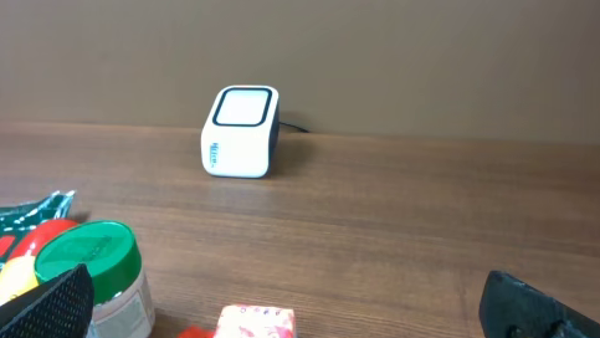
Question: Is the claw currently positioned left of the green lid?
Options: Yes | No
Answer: No

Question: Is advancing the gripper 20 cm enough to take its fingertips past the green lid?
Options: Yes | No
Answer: Yes

